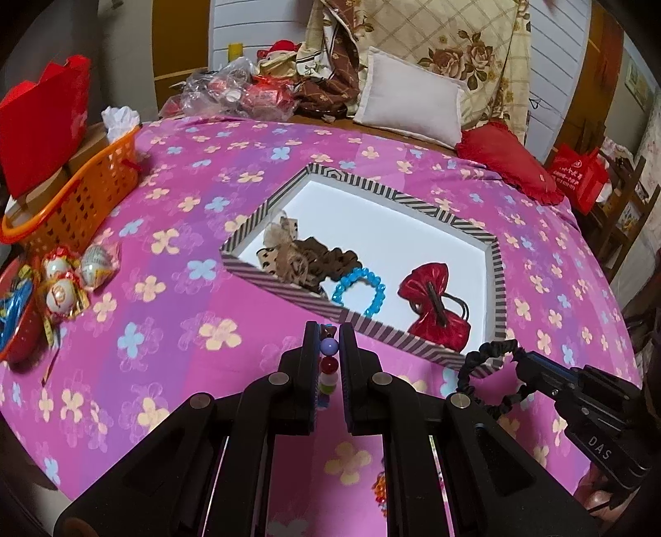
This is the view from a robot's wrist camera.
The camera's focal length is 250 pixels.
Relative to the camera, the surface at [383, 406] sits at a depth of 7.1cm.
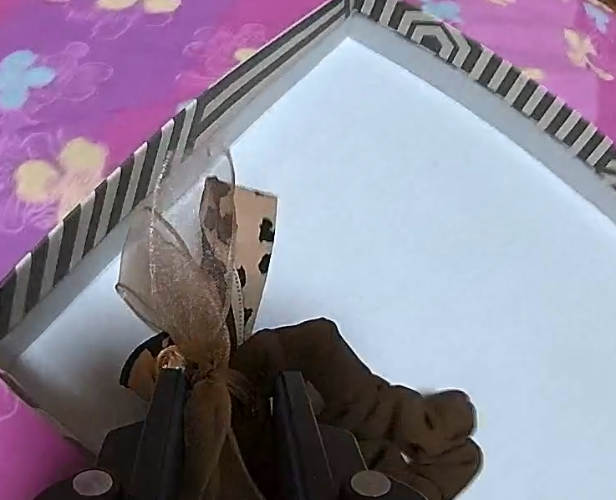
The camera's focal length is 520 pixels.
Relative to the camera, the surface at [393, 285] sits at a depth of 18.2cm.
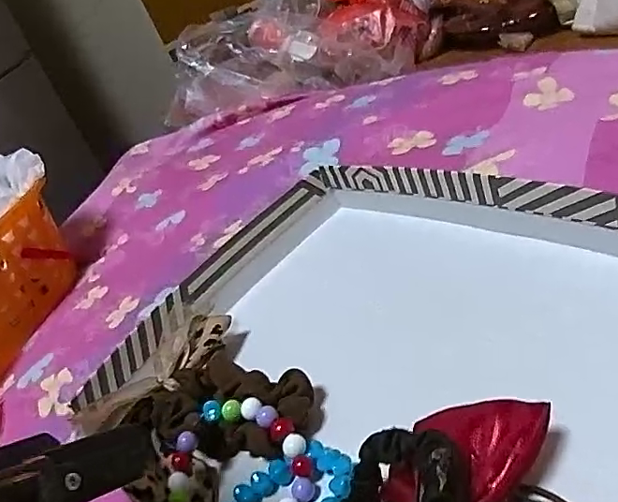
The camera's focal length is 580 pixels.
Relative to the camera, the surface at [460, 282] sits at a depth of 28.5cm.
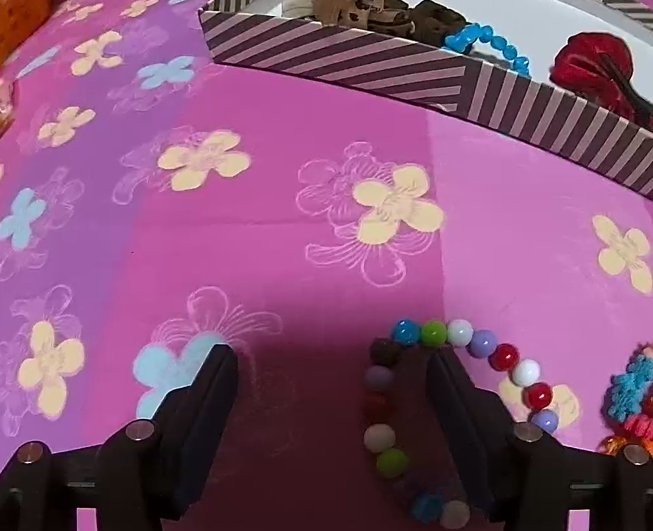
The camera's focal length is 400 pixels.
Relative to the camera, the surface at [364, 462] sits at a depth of 11.2cm.
